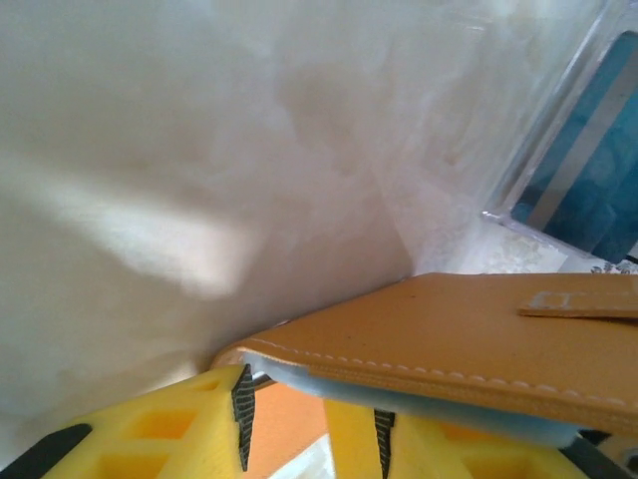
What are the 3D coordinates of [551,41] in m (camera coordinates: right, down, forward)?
(0.085, -0.072, 0.138)

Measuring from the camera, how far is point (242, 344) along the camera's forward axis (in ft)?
0.293

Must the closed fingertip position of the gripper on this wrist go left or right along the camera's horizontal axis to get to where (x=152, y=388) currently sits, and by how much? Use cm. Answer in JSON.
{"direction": "left", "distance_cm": 3.7}

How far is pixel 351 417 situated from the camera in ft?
0.355

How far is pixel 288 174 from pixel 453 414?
0.053 m

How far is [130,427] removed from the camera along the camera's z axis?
0.065 m

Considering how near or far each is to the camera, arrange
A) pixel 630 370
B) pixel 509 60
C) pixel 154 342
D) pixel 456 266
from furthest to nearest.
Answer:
pixel 456 266
pixel 509 60
pixel 154 342
pixel 630 370

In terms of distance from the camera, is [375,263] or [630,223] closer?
[375,263]

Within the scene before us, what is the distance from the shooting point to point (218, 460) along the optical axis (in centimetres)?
6.4

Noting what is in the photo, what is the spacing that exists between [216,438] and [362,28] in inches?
3.06

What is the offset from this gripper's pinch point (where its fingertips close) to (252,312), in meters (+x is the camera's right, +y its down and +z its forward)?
(-0.016, -0.017, 0.005)

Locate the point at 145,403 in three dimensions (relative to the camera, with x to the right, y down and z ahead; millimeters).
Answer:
(-31, 30, 72)

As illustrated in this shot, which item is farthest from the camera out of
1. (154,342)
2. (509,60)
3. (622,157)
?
(622,157)

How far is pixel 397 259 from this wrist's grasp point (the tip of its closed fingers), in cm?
6.6

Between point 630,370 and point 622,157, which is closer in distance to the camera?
point 630,370

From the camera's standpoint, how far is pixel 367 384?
0.224 feet

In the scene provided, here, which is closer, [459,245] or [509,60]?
[509,60]

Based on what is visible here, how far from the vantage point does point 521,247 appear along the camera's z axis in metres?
0.304

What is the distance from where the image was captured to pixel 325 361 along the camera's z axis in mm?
75

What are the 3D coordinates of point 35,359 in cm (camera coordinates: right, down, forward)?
(-4.5, 1.9, 6.3)

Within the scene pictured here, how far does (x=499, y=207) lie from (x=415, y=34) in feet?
0.427

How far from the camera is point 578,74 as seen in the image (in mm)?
166

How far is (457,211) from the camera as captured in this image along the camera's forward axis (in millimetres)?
162

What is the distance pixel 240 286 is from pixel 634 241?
0.596 feet

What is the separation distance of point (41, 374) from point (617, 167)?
0.699 feet

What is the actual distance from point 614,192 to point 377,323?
0.145 metres

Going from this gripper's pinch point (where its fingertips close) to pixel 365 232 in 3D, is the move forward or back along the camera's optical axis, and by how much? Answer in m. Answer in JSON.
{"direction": "forward", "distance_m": 0.023}
